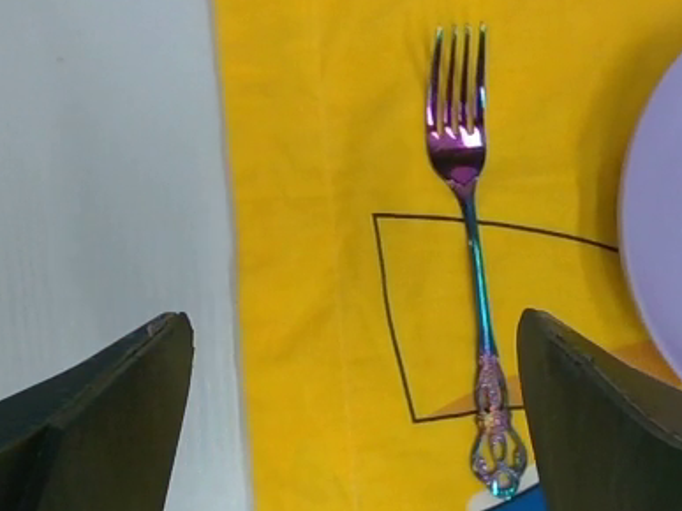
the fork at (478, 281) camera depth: 29.8cm
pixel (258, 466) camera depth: 28.7cm
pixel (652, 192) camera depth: 30.2cm
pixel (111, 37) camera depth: 27.7cm
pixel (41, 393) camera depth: 9.9cm
